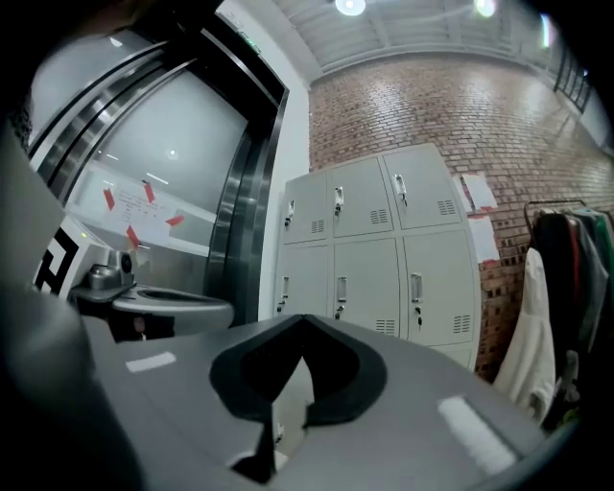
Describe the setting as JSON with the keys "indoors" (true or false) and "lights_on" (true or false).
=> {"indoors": true, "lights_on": true}
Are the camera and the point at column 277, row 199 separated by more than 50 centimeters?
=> yes
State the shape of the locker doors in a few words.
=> Upright rectangles
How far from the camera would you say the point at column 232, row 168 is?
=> around 81.2 centimeters
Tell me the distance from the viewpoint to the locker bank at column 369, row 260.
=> around 55.2 centimeters
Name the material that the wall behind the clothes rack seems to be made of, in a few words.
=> Reddish-brown brick
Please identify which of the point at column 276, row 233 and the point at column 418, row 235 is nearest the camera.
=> the point at column 418, row 235
